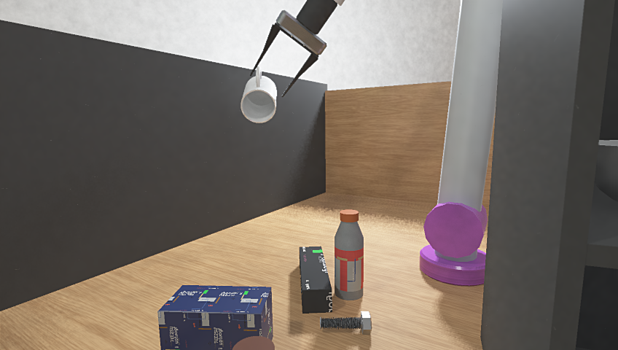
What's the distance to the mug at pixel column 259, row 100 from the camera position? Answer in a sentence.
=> The mug at pixel column 259, row 100 sits about 34.3 inches away.
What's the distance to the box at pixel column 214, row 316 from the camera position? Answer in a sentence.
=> The box at pixel column 214, row 316 sits about 14.8 inches away.
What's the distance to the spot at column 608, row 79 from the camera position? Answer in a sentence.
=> The spot at column 608, row 79 sits about 13.9 inches away.
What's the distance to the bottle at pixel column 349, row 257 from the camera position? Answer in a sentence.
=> The bottle at pixel column 349, row 257 sits about 20.6 inches away.
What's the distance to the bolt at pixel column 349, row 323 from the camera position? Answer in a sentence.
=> The bolt at pixel column 349, row 323 sits about 17.5 inches away.
